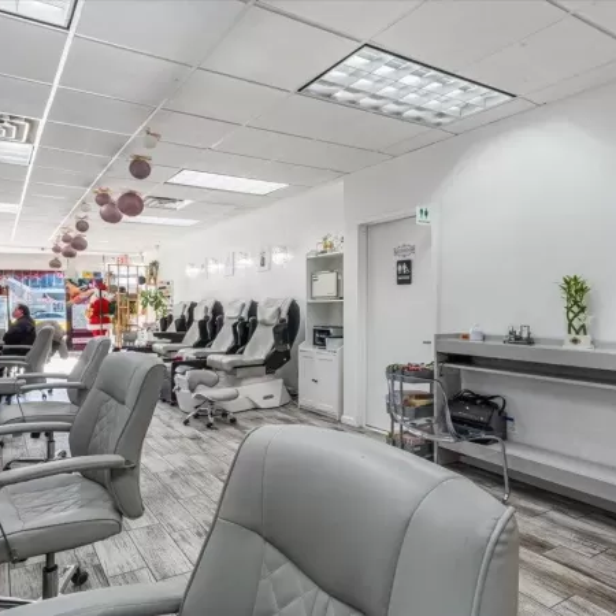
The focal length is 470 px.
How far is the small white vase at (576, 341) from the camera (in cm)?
326.0
